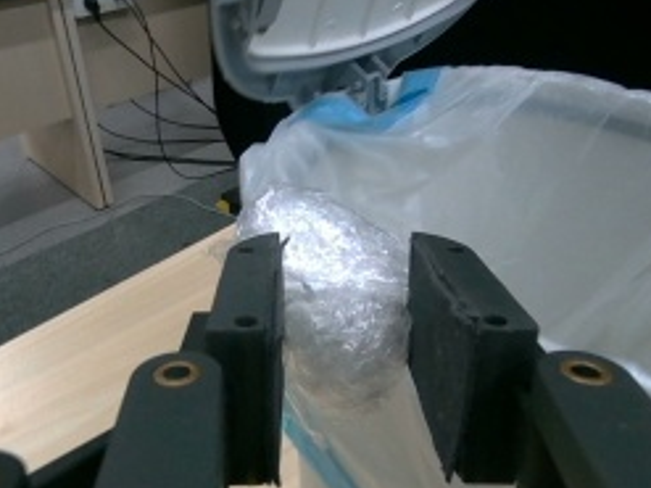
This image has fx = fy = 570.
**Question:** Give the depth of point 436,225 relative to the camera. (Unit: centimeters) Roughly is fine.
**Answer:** Roughly 30 centimeters.

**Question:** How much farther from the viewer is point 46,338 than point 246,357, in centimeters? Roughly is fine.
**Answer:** Roughly 38 centimeters.

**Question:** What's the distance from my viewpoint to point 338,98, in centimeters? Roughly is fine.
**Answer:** Roughly 25 centimeters.

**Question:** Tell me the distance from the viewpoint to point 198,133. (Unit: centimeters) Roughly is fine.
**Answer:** Roughly 223 centimeters.

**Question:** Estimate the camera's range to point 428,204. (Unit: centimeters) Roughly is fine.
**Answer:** Roughly 29 centimeters.

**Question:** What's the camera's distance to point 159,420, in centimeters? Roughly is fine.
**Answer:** Roughly 6 centimeters.

